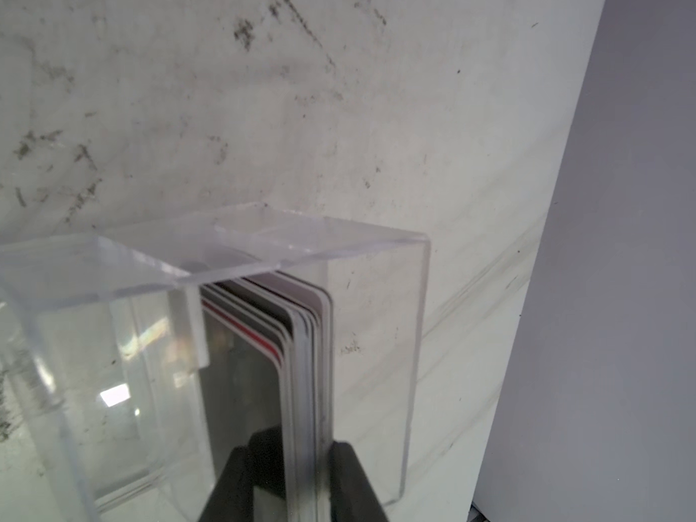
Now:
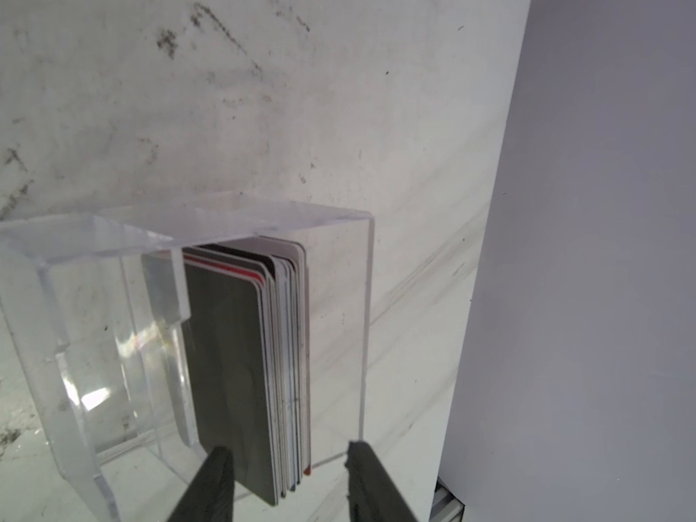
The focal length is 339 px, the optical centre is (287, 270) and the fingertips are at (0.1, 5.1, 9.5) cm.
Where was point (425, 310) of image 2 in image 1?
[476, 325]
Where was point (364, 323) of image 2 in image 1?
[416, 338]
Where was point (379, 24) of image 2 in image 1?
[455, 18]
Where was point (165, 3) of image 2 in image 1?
out of view
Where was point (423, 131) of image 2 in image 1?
[488, 135]
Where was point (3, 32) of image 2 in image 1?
[82, 18]
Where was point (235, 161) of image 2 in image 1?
[303, 162]
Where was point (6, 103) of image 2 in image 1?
[80, 95]
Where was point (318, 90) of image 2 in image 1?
[389, 88]
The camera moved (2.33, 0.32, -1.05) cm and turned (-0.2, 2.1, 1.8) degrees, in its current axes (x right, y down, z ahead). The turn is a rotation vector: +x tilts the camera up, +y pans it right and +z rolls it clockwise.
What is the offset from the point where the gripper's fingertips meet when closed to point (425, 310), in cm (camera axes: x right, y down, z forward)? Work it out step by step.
Match in image 1: (476, 325)
Lens distortion: small
With the camera's turn undone = (476, 325) rotated by (0.2, -2.1, -1.8) degrees = (462, 317)
Shift in x = 462 - 425 = 37 px
Pixels from centre = 462 - 287 = 175 px
Depth = (focal length × move right - pixels from centre × move ahead) / shift = (339 × 2.33 - 175 × (-1.05)) / 37 = (789.87 - (-183.75)) / 37 = 973.62 / 37 = 26.3 cm
Right of the camera ≈ 10.7 cm
Down from the camera ≈ 2.9 cm
From the fingertips = (right, down, depth) - fingertips = (10.7, 2.9, 26.3) - (0.1, 5.1, 9.5) = (10.6, -2.2, 16.8) cm
Is that point where the fingertips would close? no
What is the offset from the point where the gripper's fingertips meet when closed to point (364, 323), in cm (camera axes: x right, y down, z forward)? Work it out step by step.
Match in image 1: (416, 338)
Lens distortion: small
With the camera's turn undone = (416, 338) rotated by (0.2, -2.1, -1.8) degrees = (404, 332)
Shift in x = 404 - 364 = 40 px
Pixels from centre = 404 - 287 = 117 px
Depth = (focal length × move right - pixels from centre × move ahead) / shift = (339 × 2.33 - 117 × (-1.05)) / 40 = (789.87 - (-122.85)) / 40 = 912.72 / 40 = 22.8 cm
Right of the camera ≈ 5.2 cm
Down from the camera ≈ 3.3 cm
From the fingertips = (right, down, depth) - fingertips = (5.2, 3.3, 22.8) - (0.1, 5.1, 9.5) = (5.1, -1.8, 13.3) cm
Is that point where the fingertips would close? no
